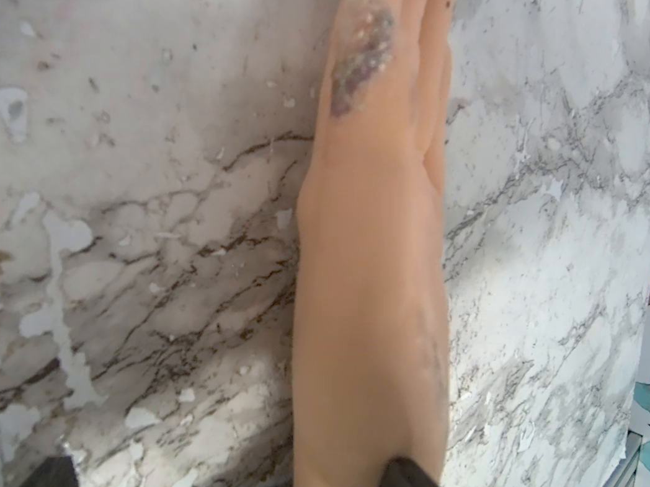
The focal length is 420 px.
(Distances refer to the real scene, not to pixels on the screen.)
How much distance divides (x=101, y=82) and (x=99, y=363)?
0.198 ft

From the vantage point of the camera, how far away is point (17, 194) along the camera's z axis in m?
0.071

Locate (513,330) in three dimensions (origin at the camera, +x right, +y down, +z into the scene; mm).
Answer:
(104, 47, 275)

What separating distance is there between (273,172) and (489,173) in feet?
0.442

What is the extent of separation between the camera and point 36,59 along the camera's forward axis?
0.071 m

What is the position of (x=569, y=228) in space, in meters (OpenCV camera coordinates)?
(0.152, -0.009, 0.317)

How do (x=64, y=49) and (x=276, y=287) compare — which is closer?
(x=64, y=49)

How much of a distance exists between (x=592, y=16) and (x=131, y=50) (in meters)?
0.291

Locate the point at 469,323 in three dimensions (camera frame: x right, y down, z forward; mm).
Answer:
(67, 37, 229)

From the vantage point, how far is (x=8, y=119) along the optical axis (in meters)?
0.069

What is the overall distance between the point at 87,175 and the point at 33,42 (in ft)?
0.086

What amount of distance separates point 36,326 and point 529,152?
248mm

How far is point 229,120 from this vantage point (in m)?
0.107

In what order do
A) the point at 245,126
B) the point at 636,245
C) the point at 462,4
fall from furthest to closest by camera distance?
1. the point at 636,245
2. the point at 462,4
3. the point at 245,126

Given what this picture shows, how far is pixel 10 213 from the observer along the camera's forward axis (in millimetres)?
71

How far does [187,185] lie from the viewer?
10.1 centimetres

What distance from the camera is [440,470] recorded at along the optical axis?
11.0 cm

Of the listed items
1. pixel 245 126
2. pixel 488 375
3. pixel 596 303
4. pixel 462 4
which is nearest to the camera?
pixel 245 126

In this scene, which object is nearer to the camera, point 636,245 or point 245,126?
point 245,126

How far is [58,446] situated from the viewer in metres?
0.085

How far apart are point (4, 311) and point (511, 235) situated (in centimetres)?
24.0

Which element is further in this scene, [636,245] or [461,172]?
[636,245]

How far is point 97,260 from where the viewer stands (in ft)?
0.281
